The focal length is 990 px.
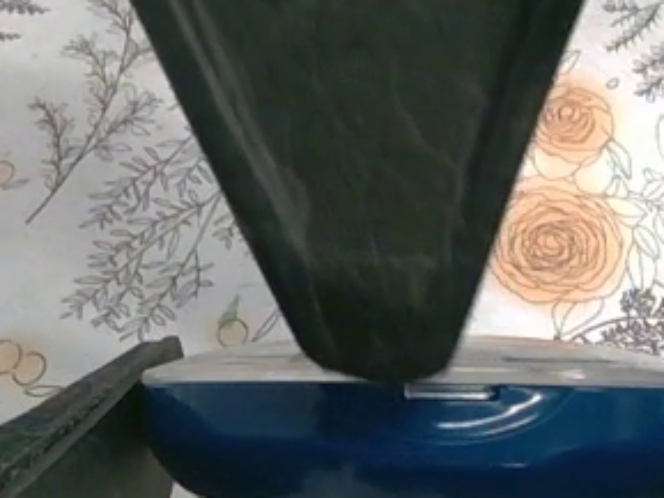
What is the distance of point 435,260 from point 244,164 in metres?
0.018

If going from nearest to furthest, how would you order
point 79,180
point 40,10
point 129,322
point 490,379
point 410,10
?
1. point 410,10
2. point 490,379
3. point 129,322
4. point 79,180
5. point 40,10

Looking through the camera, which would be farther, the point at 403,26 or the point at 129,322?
the point at 129,322

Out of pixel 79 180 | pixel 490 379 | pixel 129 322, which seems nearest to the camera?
pixel 490 379

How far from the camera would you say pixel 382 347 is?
86 millimetres

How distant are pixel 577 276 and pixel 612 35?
0.087 metres

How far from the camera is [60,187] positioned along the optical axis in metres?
0.290

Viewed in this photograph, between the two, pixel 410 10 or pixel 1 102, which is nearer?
pixel 410 10

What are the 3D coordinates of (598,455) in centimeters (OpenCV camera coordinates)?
(2.7, 2.1, 9.8)

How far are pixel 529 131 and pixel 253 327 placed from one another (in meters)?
0.187

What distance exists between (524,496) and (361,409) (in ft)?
0.061

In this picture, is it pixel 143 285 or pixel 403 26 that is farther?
pixel 143 285

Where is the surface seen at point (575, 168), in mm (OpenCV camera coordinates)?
(70, -23, 278)

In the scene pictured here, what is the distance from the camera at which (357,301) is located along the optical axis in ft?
0.274

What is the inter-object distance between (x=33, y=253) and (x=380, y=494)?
0.201 m

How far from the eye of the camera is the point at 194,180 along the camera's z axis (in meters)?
0.286

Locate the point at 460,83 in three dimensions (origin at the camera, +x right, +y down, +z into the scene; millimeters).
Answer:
(11, -13, 80)

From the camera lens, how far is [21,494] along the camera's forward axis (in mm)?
96

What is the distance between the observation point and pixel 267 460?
103 mm

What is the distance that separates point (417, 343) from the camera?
85 millimetres

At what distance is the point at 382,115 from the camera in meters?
0.080

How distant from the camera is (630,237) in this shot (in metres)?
0.265

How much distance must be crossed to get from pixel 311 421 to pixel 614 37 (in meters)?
0.235
